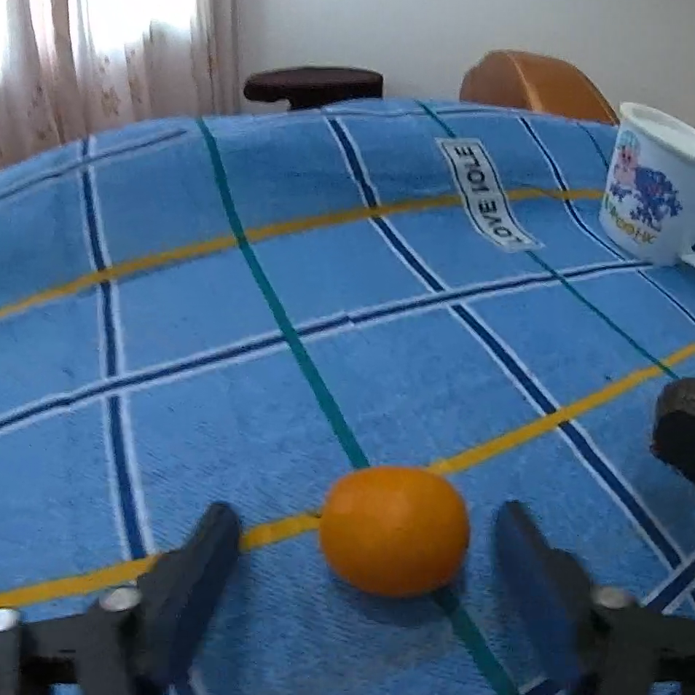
With the gripper fingers opening to 1 inch, is the orange fruit near (395, 532) narrow enough to fit between them? Answer yes or no.
No
If the white printed mug were pushed to the orange fruit near (395, 532), would it move closer to the viewer or farther from the viewer?
closer
The white printed mug is the target. Which way does the orange fruit near (395, 532) have to move in the image to reach it, right or left?
right
In image coordinates, is the white printed mug located right or left of the blue checked cloth near (304, 277)?
right
Moving the white printed mug toward the orange fruit near (395, 532): up or down, as seen in the picture?
down
From the orange fruit near (395, 532), is the blue checked cloth near (304, 277) down or up in the frame?
up
Compared with the orange fruit near (395, 532), is the blue checked cloth near (304, 277) closer to the camera or farther from it?
farther
